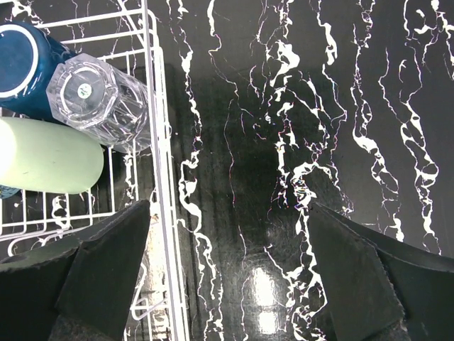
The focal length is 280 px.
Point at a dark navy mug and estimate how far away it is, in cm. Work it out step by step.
Pixel: (30, 55)
Opposite edges: (12, 111), (41, 31)
Span in the image = √((41 − 12)² + (111 − 31)²) = 85 px
True span ≈ 8.0 cm
Depth = focal length × true span / span in the image = 280 × 8.0 / 85 = 26.4 cm
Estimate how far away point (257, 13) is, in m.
0.345
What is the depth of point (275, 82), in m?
0.339
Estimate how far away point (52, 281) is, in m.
0.069
